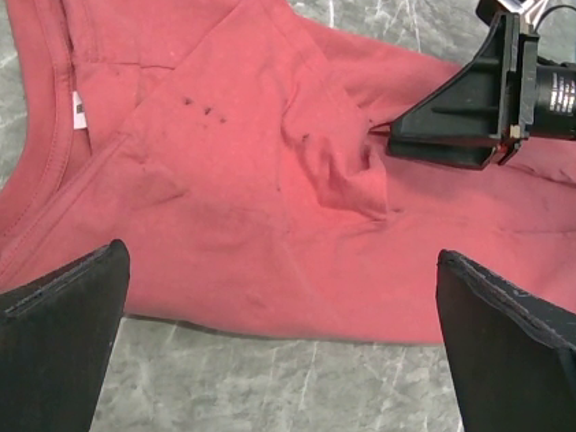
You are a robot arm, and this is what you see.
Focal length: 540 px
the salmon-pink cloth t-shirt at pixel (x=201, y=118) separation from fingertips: 0.238 meters
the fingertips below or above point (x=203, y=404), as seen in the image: above
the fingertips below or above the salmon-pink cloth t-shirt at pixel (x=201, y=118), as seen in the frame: below
